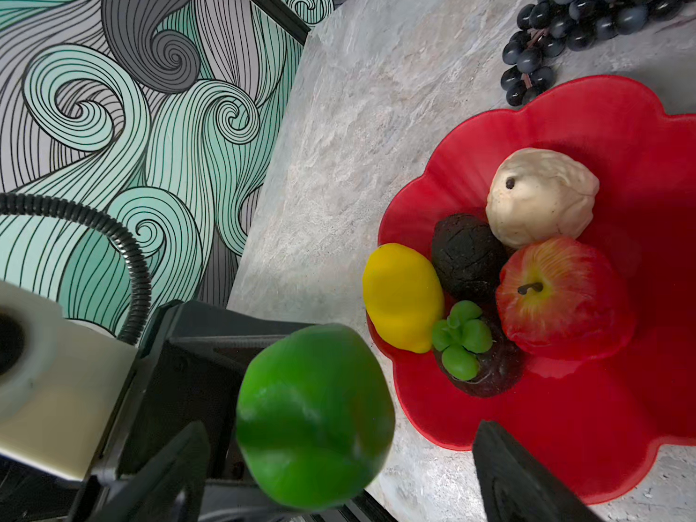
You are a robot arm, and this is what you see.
With y growing downward, would a filter keeping objects whose y is greater than the y of the beige pear at [541, 203] keep the yellow lemon at [403, 303]?
yes

Would sliding the lime at [315, 415] rightward in the image start closing the horizontal gap to the mangosteen at [484, 359]?
yes

For an arm entering from the left edge of the camera's view, which of the lime at [315, 415] or the dark avocado at [466, 257] is first in line?
the lime

A box must be placed so both the yellow lemon at [403, 303] and the red apple at [564, 294] are to its left in the image. Which one should it sit just beside, the red apple at [564, 294] or the yellow lemon at [403, 303]?
the red apple

Which side of the yellow lemon at [403, 303], left or right from the camera's view, is farther from the red apple at [564, 294] for a hand to reach in?
left

Would swinging the camera left bring the bowl at [679, 420] closer to the middle of the image?
no

